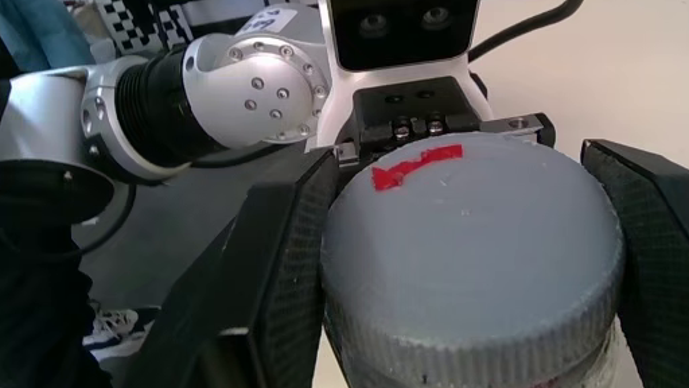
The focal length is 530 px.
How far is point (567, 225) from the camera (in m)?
0.08
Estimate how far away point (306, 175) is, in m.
0.08
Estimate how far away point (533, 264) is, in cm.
7.3
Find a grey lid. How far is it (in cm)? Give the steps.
Position in the image: (473, 275)
Endpoints: (323, 262), (622, 262)
Size in the image = 622 - 323 = 299 px
Actual size ≈ 4.3 cm
Depth = focal length · actual size / size in the image = 530 · 4.3 / 299 = 7.6 cm
